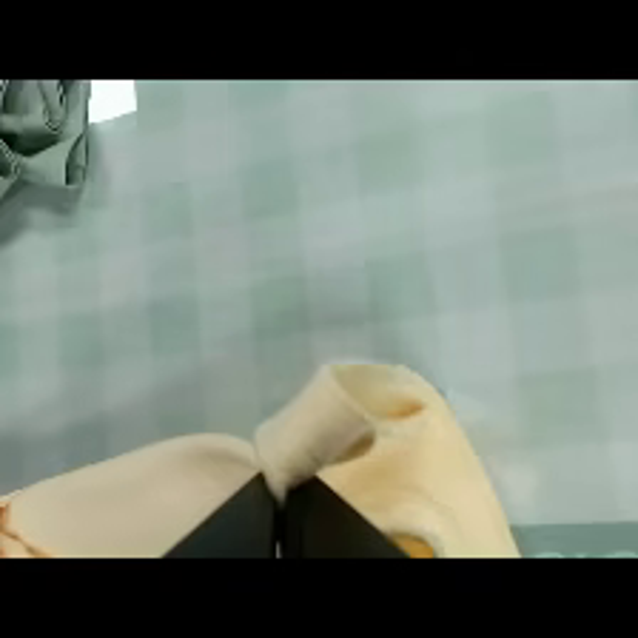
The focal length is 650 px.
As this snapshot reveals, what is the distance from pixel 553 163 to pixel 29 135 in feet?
1.234

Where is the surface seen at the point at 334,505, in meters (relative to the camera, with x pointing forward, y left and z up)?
(0.159, -0.014, -0.037)

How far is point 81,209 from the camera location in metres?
0.496

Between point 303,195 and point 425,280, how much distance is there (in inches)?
3.97

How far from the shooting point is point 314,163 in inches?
16.99

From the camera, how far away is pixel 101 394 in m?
0.477

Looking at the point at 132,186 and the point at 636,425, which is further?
the point at 132,186

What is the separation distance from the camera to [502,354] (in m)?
0.376

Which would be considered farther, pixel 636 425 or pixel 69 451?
pixel 69 451

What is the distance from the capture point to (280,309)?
429 mm

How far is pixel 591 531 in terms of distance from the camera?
346 millimetres

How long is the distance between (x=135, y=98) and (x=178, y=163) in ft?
0.218

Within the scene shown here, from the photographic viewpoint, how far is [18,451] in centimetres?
49.7

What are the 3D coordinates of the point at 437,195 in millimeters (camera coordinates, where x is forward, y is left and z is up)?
(401, -98, 98)

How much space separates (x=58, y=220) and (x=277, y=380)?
0.220m

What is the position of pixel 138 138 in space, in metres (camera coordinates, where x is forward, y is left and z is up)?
(0.483, 0.103, 0.160)

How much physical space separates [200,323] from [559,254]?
0.753 ft

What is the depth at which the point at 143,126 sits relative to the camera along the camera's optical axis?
48.2 centimetres

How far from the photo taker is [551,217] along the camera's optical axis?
0.376 meters

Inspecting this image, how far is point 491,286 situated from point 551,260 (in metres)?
0.035
